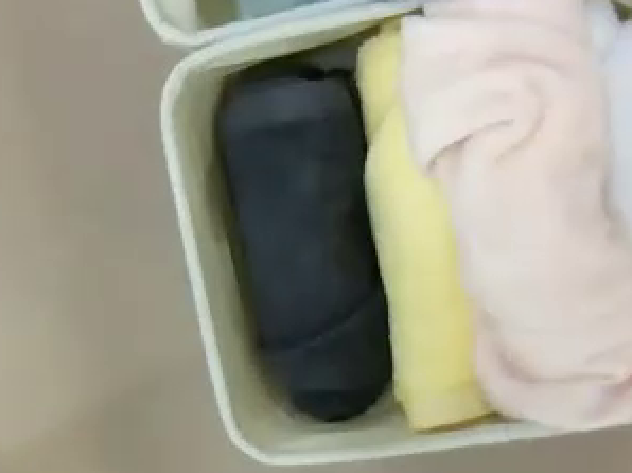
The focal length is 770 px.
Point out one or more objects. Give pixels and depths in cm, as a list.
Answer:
- dark grey towel (308, 238): 43.1 cm

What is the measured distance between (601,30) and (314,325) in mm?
234

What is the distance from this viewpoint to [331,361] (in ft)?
1.44

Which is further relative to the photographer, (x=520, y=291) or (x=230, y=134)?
(x=230, y=134)

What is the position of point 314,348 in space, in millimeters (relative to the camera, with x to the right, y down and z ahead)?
(0, 64, 436)

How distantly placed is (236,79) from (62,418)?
0.30m

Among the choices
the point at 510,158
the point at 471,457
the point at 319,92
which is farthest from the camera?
the point at 471,457

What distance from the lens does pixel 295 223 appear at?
0.43m

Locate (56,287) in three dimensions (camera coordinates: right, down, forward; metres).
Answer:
(-0.194, 0.036, 0.553)

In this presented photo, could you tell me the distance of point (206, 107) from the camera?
1.423 ft

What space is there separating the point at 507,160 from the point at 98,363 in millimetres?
351

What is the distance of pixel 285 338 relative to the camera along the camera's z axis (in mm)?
438

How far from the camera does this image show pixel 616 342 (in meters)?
0.35

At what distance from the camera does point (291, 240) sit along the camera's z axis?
0.43 meters

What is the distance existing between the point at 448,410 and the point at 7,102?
0.39 m

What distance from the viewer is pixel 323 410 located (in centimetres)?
44.6

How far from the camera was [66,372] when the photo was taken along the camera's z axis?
0.56 m

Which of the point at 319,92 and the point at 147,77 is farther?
the point at 147,77
